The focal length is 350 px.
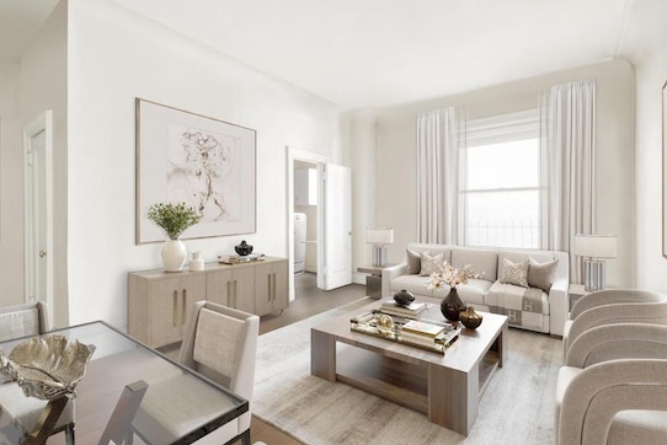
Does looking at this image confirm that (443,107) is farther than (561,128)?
Yes

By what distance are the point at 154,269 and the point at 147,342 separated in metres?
0.71

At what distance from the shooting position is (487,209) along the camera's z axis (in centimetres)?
502

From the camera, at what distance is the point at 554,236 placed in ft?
14.5

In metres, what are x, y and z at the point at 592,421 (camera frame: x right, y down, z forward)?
(1.01, 0.77, 1.39)

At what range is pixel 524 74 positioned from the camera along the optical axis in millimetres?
4500

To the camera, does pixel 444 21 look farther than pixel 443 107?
No

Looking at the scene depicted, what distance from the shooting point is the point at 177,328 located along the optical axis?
312 cm

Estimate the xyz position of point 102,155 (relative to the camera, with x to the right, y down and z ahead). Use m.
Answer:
(-2.01, -0.59, 2.99)

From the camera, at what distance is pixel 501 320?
2.86 meters

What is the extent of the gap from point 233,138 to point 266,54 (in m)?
1.01

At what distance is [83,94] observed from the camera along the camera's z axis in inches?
112

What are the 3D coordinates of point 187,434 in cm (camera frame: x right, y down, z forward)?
(-40, 58, 95)

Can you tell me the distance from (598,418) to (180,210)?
3346 millimetres

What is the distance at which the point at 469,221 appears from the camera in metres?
5.17

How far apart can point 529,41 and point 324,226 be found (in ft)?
11.5

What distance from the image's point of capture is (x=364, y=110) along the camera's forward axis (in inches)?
237

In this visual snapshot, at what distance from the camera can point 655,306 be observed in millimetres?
2014

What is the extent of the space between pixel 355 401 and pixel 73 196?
8.87ft

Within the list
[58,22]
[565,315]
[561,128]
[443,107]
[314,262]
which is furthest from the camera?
[314,262]

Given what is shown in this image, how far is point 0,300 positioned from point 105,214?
197 centimetres

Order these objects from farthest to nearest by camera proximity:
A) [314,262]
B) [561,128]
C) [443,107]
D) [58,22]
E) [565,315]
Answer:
1. [314,262]
2. [443,107]
3. [561,128]
4. [565,315]
5. [58,22]
